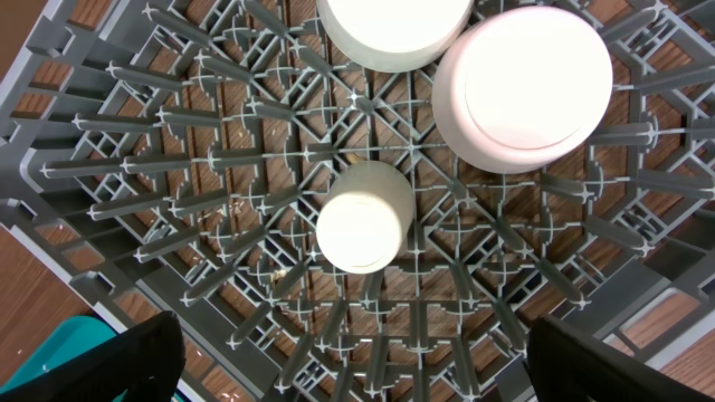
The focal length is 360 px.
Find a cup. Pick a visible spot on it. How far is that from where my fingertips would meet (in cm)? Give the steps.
Where the fingertips would meet: pixel (353, 332), depth ≈ 9.5 cm
Cup: pixel (522, 87), depth ≈ 22.5 cm
Forward = object depth - fingertip depth = 22.5 - 9.5 = 13.0 cm
Right of the fingertips ≈ 10.5 cm
Down from the fingertips ≈ -10.5 cm
Straight-line distance = √(forward² + right² + down²) = √(13.0² + 10.5² + (-10.5)²) = 19.7 cm
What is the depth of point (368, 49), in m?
0.25
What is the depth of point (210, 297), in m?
0.38
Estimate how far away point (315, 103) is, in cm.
33.7
